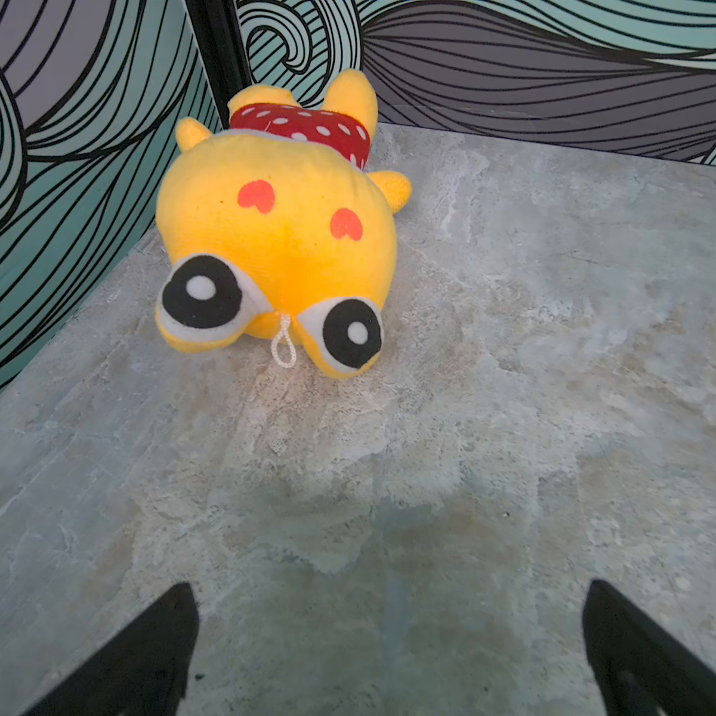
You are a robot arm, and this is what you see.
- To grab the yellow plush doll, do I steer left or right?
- Left
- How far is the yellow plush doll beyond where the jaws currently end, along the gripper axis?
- Roughly 10.7 cm
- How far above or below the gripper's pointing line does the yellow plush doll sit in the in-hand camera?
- 5.3 cm up
